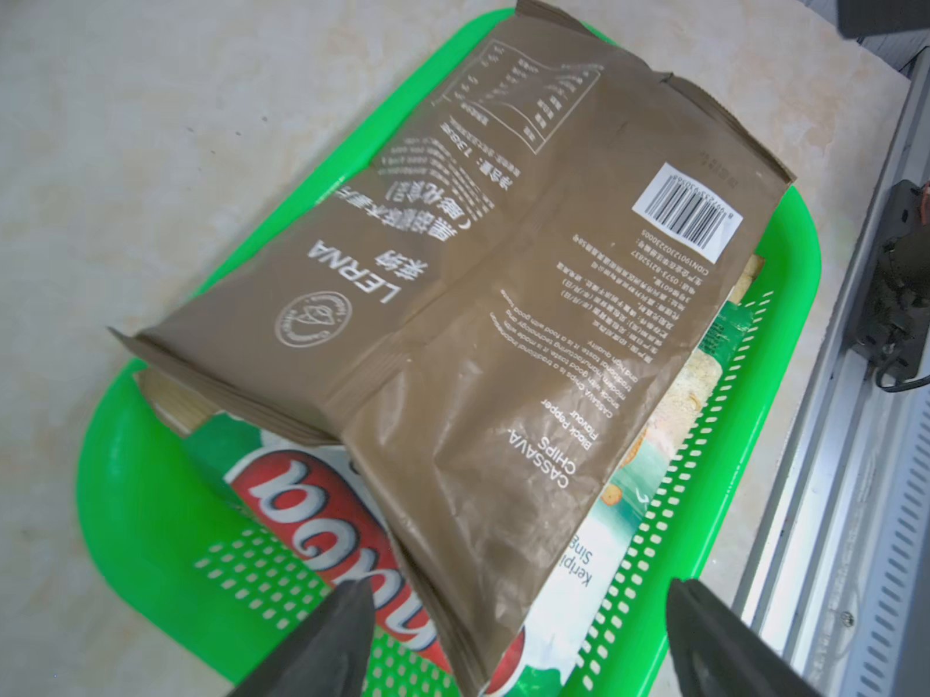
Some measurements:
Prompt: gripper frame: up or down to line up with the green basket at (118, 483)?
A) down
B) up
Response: A

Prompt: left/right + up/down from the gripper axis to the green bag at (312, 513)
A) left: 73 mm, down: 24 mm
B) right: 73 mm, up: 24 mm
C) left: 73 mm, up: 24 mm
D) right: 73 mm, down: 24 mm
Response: A

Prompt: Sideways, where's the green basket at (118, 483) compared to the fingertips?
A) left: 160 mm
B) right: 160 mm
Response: A

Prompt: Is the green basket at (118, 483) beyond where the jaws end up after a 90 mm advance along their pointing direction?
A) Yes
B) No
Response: B

